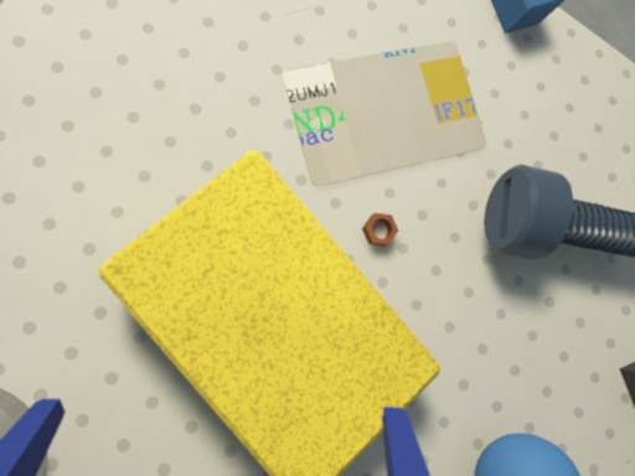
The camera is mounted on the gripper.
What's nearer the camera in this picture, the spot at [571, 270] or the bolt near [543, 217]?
the bolt near [543, 217]
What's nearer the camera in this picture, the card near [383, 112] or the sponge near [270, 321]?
the sponge
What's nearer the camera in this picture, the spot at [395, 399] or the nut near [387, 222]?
the spot at [395, 399]
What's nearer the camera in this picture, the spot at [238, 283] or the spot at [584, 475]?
the spot at [238, 283]
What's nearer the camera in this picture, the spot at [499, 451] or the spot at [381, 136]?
the spot at [499, 451]
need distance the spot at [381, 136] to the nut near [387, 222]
0.040 m
